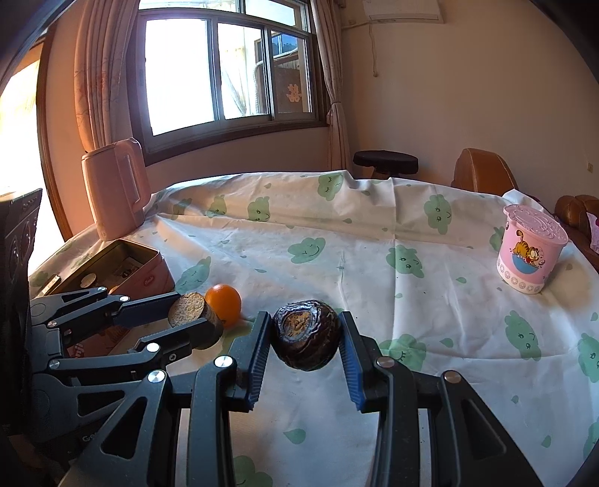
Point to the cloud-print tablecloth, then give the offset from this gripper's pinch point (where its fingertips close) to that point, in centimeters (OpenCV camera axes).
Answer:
(356, 244), offset (7.0, -5.5, 16.7)

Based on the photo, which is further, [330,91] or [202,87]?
[330,91]

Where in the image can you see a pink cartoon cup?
(530, 251)

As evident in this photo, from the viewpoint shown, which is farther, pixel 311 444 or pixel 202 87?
pixel 202 87

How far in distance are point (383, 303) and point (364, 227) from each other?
143mm

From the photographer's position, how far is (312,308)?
11.0 cm

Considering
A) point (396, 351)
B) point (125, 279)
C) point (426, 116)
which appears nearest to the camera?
point (396, 351)

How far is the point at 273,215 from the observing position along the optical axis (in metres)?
0.36

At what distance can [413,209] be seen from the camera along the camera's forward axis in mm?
300

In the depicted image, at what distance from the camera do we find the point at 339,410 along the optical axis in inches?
4.90

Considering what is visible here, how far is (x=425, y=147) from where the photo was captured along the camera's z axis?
1.83 meters

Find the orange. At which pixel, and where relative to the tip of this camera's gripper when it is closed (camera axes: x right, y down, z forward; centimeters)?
[224, 304], offset (-6.8, 0.3, 5.8)

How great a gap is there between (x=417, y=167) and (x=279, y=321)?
2029mm

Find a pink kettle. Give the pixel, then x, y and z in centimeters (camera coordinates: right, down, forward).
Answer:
(112, 187), at (-40.8, -15.1, 35.3)

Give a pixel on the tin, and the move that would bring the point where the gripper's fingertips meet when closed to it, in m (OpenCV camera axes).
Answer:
[150, 270], offset (-0.168, -0.023, 0.084)

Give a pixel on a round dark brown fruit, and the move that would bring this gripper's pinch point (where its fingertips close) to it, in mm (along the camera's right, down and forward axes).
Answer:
(305, 339), offset (1, 0, -30)

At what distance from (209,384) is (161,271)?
210mm

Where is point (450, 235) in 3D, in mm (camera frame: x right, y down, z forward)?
(209, -32, 275)

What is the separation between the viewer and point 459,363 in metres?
0.14

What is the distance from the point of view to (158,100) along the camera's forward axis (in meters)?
0.90

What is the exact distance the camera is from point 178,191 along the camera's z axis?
1.452ft

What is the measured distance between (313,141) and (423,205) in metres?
1.95

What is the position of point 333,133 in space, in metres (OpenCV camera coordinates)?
(0.312, -1.225, 2.021)
